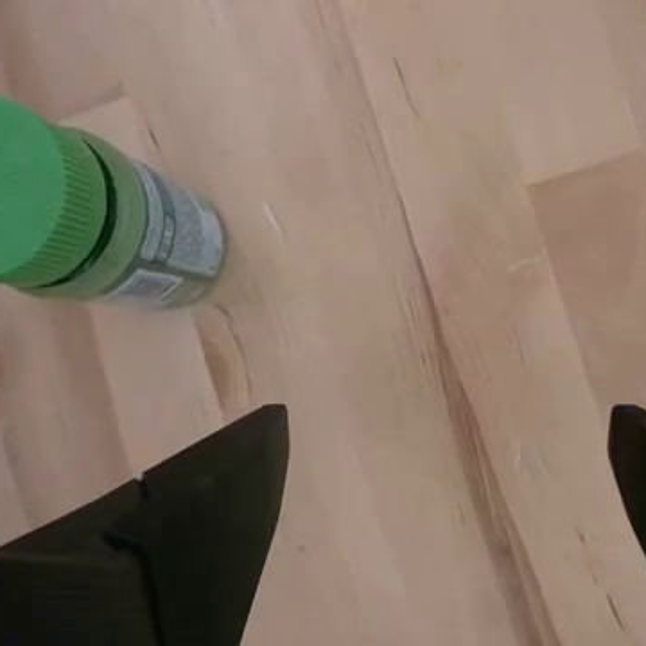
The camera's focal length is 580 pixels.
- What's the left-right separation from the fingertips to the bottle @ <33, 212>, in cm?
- 9.4 centimeters left, more or less.
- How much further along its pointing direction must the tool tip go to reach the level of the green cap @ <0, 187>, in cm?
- About 3.8 centimeters, forward only.
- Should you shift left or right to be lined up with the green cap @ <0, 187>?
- Left, I think.
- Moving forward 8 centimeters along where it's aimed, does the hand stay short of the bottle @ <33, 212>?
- no
